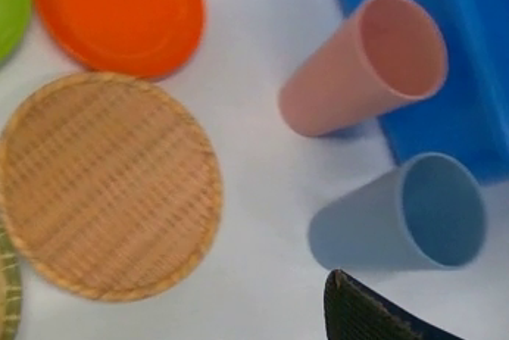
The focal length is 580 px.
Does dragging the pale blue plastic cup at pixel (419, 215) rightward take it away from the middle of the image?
yes
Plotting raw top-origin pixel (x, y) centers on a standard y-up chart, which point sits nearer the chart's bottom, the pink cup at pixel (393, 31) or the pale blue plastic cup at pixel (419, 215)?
the pink cup
